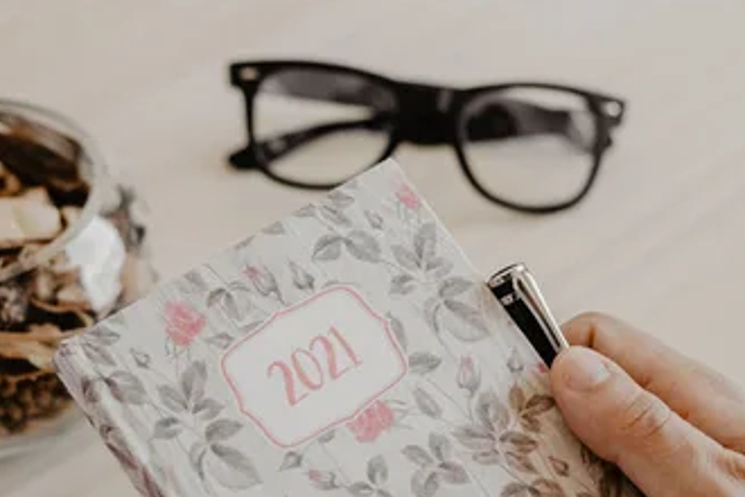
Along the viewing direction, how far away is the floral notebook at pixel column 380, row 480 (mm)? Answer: 587 millimetres
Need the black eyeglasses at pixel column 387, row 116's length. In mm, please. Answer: 136 millimetres
